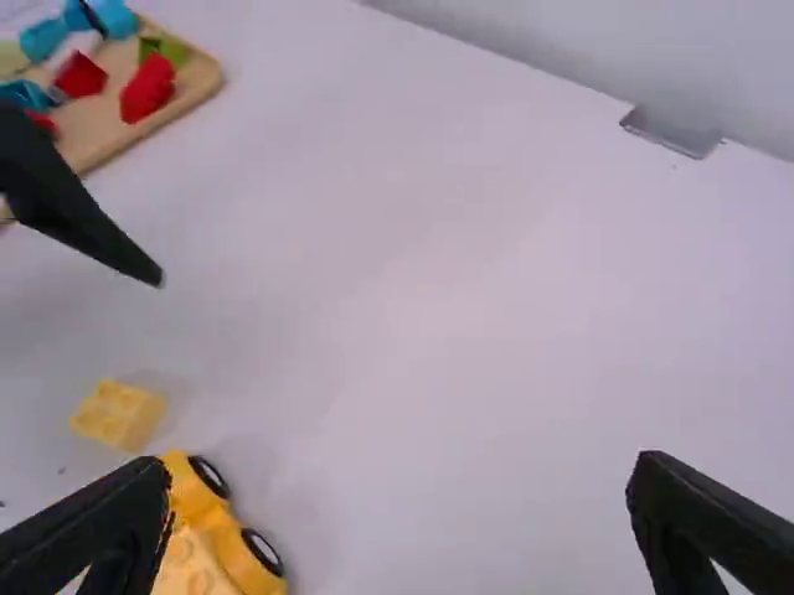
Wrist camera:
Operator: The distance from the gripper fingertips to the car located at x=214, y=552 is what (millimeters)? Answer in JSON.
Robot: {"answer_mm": 147}
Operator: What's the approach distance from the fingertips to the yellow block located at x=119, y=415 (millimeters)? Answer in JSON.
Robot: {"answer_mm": 136}
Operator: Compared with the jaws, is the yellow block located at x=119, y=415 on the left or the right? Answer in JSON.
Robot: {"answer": "left"}
